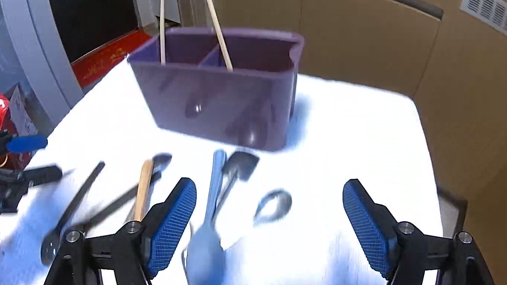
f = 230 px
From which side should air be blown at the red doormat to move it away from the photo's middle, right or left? right
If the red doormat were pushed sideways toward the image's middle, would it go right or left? right
